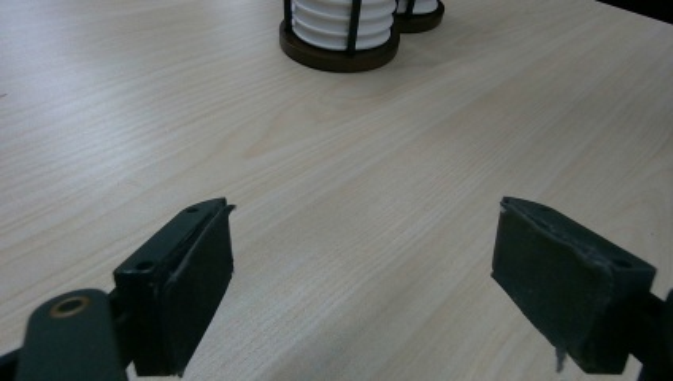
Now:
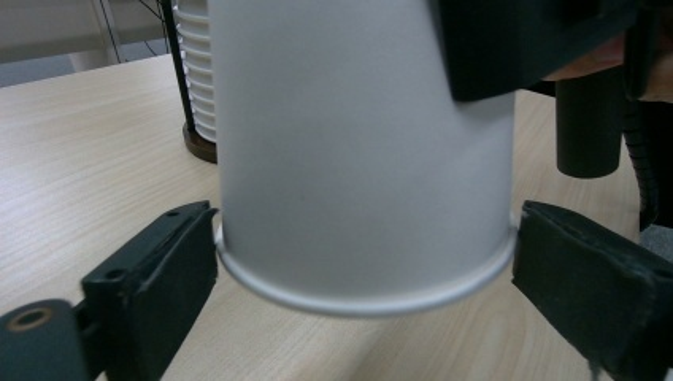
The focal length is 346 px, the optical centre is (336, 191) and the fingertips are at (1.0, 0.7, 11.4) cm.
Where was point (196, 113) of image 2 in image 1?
[297, 12]
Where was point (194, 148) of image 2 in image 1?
[290, 48]
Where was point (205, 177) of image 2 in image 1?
[302, 79]
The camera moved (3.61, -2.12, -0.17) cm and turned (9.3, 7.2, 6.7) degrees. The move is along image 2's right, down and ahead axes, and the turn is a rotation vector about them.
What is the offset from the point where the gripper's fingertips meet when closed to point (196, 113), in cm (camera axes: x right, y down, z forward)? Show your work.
In image 1: (297, 12)
Lens distortion: small
Without the rotation = (297, 12) rotated by (-9.3, -7.2, -6.7) degrees = (239, 83)
Shift in x = 239 − 196 = 43 px
Pixels from centre = 239 − 336 = -97 px
Depth = (focal length × move right − pixels from centre × move ahead) / shift = (346 × 3.61 − (-97) × (-0.17)) / 43 = (1249.06 − 16.49) / 43 = 1232.57 / 43 = 28.7 cm
Right of the camera = (x − centre x) × depth / focal length = (196 − 336) × 28.7 / 346 = -11.6 cm
Down from the camera = (y − centre y) × depth / focal length = (113 − 191) × 28.7 / 346 = -6.5 cm
From the fingertips = (right, down, depth) − fingertips = (-11.6, -6.5, 28.7) − (1.0, 0.7, 11.4) = (-12.6, -7.2, 17.3) cm
Would the fingertips close on that exact spot? no
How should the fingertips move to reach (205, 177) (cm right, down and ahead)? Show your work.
In image 1: (302, 79)
Lens distortion: small
Without the rotation = (302, 79) rotated by (-9.3, -7.2, -6.7) degrees = (250, 144)
Shift in x = 250 − 205 = 45 px
Pixels from centre = 250 − 336 = -86 px
Depth = (focal length × move right − pixels from centre × move ahead) / shift = (346 × 3.61 − (-86) × (-0.17)) / 45 = (1249.06 − 14.62) / 45 = 1234.44 / 45 = 27.4 cm
Right of the camera = (x − centre x) × depth / focal length = (205 − 336) × 27.4 / 346 = -10.4 cm
Down from the camera = (y − centre y) × depth / focal length = (177 − 191) × 27.4 / 346 = -1.1 cm
From the fingertips = (right, down, depth) − fingertips = (-10.4, -1.1, 27.4) − (1.0, 0.7, 11.4) = (-11.4, -1.8, 16.0) cm
Would the fingertips close on that exact spot? no
